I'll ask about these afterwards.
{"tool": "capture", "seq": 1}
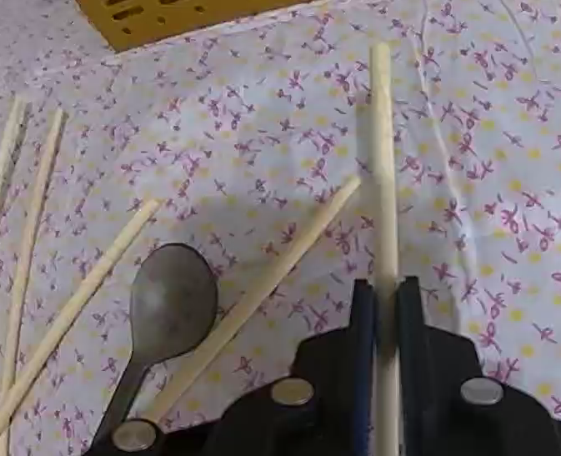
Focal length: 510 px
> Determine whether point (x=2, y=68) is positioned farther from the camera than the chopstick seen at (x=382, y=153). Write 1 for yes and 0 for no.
1
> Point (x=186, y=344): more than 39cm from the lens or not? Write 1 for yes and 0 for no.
0
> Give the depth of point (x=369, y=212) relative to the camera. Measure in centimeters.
16.8cm.
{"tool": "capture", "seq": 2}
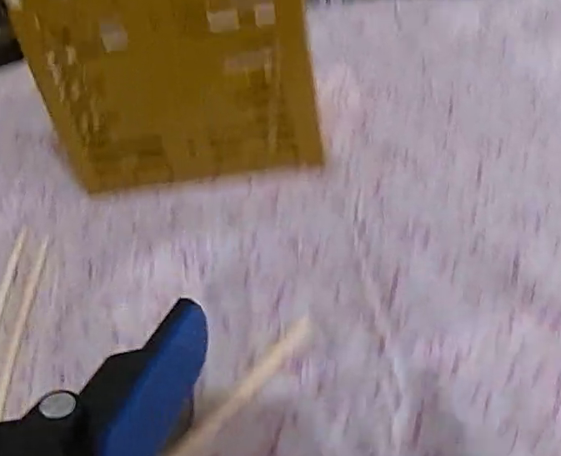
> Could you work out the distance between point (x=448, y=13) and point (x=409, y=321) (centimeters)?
28.6cm.
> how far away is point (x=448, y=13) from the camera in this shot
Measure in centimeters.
37.8cm.
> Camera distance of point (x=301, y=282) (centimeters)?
23.3cm.
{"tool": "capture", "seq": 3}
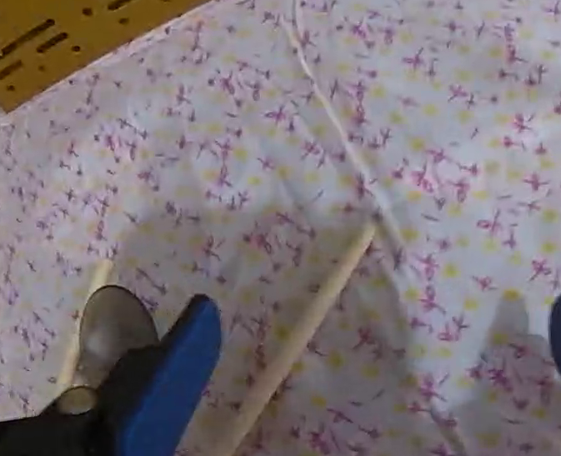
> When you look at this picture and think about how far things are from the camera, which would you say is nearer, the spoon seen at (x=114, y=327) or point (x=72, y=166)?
The spoon seen at (x=114, y=327).
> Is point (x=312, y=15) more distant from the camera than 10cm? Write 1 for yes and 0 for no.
1
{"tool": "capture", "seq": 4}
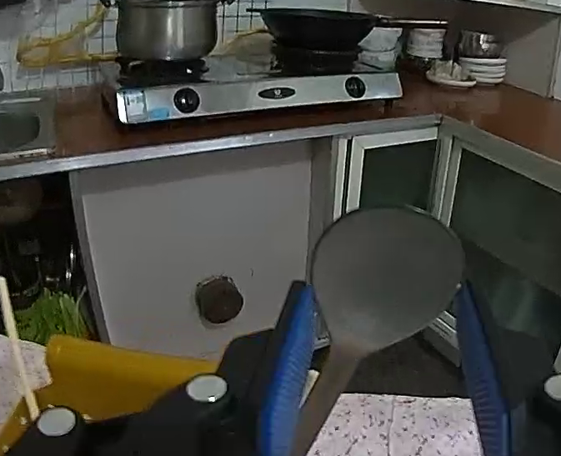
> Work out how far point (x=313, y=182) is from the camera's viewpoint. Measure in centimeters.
123.9cm.
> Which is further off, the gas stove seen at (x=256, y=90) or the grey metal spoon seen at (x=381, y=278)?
The gas stove.
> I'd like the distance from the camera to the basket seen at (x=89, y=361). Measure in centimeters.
24.5cm.
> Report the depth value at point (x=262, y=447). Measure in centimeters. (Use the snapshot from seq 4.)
7.7cm.
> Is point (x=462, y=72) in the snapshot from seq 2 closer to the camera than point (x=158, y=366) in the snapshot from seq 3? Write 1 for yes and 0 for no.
0
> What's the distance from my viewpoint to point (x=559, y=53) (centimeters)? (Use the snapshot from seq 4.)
143.3cm.
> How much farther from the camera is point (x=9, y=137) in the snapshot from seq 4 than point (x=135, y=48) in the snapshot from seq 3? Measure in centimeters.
74.9cm.
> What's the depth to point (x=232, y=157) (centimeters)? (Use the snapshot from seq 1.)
19.9cm.
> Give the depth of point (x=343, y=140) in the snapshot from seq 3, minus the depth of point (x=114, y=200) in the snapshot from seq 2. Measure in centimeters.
-12.6cm.
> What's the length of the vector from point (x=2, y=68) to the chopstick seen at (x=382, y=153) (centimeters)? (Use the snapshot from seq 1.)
27.3cm.
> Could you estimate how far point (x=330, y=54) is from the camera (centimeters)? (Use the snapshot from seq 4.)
123.6cm.
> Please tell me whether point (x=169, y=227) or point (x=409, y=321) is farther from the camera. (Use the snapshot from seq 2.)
Point (x=169, y=227).
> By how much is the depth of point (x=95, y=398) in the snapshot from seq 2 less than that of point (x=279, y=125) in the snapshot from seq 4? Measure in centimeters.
99.4cm.
